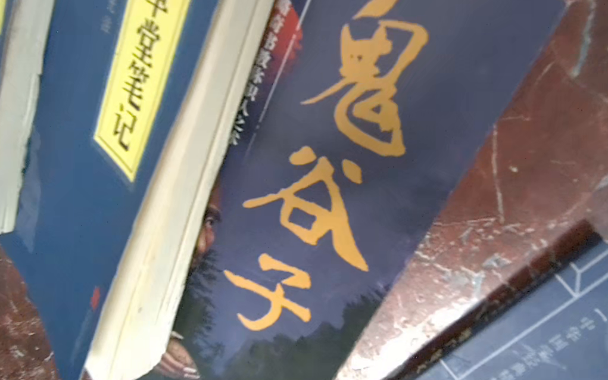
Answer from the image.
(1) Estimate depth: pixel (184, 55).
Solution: 118 mm.
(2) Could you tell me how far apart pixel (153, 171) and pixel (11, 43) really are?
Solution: 80 mm.
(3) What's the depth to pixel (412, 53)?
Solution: 121 mm.
